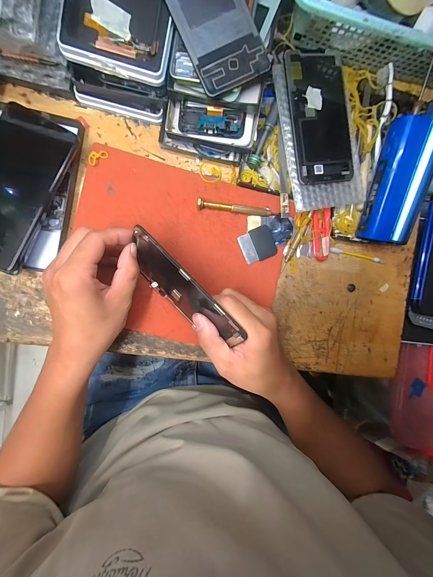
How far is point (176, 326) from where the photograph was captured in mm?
307

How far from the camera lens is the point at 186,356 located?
0.313 m

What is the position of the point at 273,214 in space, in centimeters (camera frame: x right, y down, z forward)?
(6.9, -9.0, 30.5)

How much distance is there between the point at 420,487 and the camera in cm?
46.1

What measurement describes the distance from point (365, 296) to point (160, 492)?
32.4 centimetres

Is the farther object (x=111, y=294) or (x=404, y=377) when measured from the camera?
(x=404, y=377)

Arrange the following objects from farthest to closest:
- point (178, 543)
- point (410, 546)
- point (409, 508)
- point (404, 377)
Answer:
point (404, 377) > point (409, 508) > point (410, 546) > point (178, 543)

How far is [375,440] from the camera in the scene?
428mm

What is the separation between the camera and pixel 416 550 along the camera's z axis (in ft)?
0.778

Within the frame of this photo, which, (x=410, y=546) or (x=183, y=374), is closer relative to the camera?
(x=410, y=546)

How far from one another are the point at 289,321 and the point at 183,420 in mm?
191

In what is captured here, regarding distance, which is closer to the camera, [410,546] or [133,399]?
[410,546]

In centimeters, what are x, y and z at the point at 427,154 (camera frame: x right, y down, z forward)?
(23.3, -14.7, 27.7)

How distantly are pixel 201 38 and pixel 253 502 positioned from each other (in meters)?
0.444

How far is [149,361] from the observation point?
0.417 m

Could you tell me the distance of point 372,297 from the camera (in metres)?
0.335

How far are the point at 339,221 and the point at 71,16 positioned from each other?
34.4 cm

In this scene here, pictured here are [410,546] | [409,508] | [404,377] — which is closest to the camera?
[410,546]

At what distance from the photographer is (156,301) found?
0.988 ft

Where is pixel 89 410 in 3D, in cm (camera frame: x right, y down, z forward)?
(-20.0, 19.2, 39.7)

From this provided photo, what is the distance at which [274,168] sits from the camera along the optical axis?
310mm

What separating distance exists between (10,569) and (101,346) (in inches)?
6.23

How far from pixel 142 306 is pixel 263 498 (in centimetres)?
23.4
